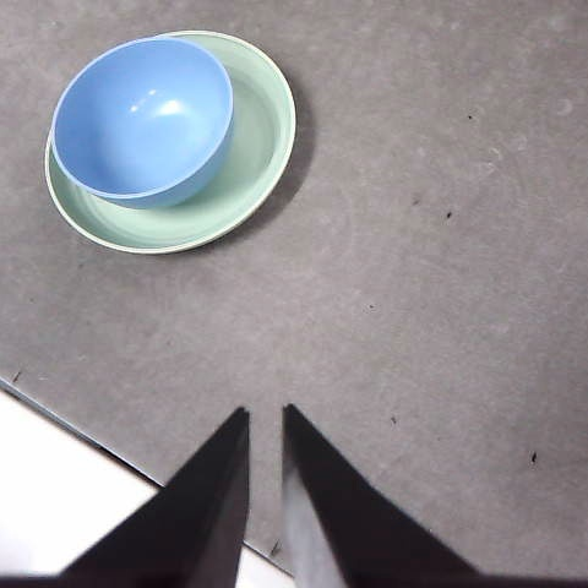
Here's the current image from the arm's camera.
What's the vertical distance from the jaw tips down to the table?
I'd estimate 0.235 m.
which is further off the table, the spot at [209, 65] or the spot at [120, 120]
The spot at [209, 65] is higher.
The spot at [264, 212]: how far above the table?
It's 0.000 m up.
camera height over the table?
The camera is at 0.359 m.
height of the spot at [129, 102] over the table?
It's 0.029 m up.
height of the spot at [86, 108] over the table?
It's 0.047 m up.
